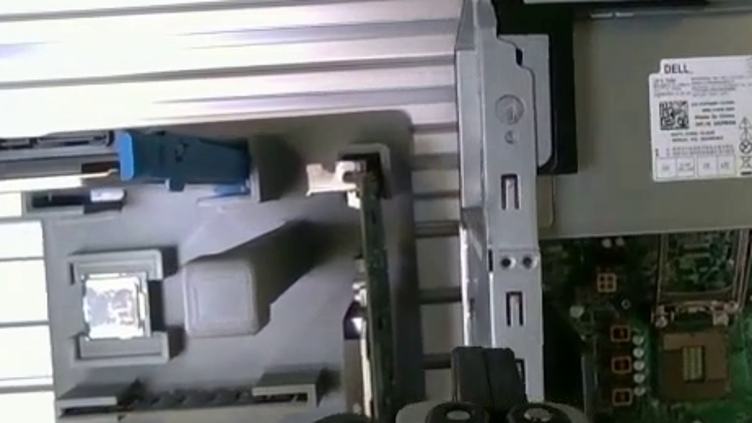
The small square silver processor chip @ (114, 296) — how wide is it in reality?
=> About 36 millimetres
